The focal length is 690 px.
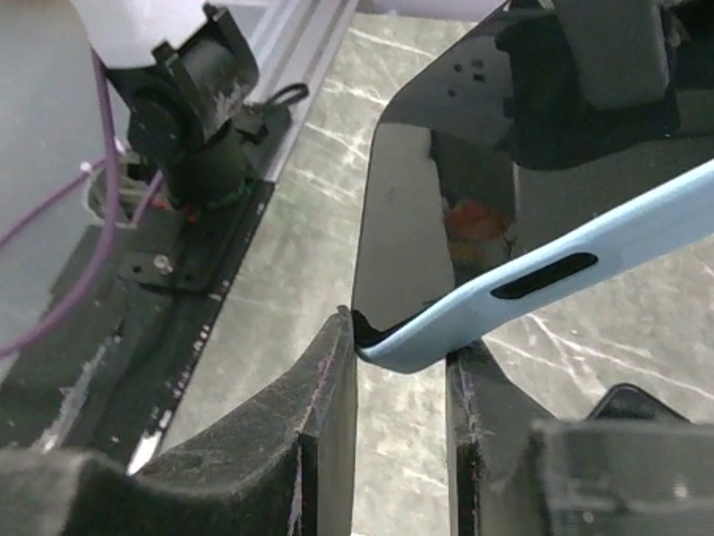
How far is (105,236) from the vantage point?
468 millimetres

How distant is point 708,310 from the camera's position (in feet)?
1.462

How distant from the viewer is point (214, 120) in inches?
18.18

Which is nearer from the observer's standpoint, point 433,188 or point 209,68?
point 433,188

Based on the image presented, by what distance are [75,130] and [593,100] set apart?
1.977 ft

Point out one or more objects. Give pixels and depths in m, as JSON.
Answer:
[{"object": "screen", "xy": [436, 225], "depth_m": 0.124}, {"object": "case", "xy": [703, 201], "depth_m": 0.084}]

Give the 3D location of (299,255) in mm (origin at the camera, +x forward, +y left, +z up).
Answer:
(518, 41, 10)

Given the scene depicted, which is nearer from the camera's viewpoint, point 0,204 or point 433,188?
point 433,188

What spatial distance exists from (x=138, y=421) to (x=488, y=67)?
1.255 feet

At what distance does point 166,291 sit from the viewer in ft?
1.661

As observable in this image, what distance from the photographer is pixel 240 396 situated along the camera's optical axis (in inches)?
17.80

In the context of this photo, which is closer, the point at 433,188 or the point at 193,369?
the point at 433,188

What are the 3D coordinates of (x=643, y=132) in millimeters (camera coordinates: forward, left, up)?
(93, -41, 19)

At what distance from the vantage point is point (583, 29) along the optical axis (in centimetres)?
11.3

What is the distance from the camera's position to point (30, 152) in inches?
24.31

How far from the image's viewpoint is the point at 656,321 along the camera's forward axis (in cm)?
44.6

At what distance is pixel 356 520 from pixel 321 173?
0.282 meters

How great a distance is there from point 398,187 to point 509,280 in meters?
0.042
